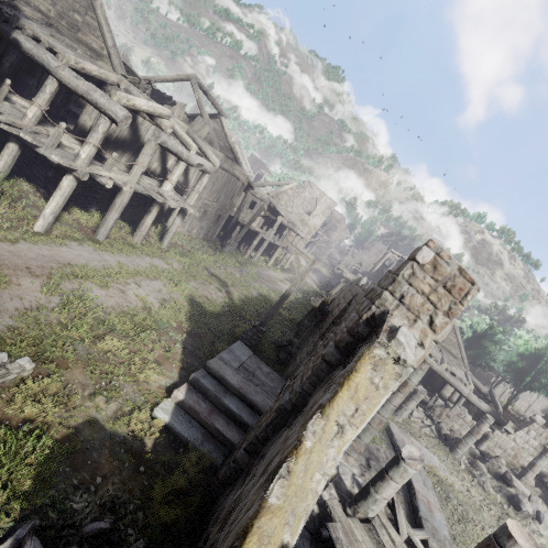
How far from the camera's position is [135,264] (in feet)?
47.7

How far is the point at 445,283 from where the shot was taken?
6.20 meters

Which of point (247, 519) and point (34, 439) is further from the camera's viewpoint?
point (34, 439)

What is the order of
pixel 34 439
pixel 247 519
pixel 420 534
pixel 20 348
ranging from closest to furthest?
1. pixel 247 519
2. pixel 34 439
3. pixel 20 348
4. pixel 420 534

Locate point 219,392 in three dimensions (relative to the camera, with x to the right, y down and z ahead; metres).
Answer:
(-1.50, 3.35, 9.97)

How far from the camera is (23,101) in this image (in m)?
14.2

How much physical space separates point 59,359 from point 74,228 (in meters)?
7.55

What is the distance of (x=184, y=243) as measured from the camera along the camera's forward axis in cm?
2205

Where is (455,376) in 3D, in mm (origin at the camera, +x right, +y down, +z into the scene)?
(12035, 6822, 22278)

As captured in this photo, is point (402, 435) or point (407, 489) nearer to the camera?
point (407, 489)

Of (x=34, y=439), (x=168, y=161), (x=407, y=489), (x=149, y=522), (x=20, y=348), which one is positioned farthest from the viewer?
(x=168, y=161)

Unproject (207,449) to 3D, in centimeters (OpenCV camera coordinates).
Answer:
(-158, 424, 850)

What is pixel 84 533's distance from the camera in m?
5.59

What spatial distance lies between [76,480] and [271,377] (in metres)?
7.25

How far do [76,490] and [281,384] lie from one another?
7576mm

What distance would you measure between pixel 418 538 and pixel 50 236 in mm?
13919

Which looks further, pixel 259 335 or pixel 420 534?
pixel 259 335

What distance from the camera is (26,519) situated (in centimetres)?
524

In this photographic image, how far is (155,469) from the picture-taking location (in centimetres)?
739

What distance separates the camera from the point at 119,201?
1433 centimetres

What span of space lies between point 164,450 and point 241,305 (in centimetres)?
1145

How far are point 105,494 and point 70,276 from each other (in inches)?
258

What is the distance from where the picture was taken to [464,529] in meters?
12.2
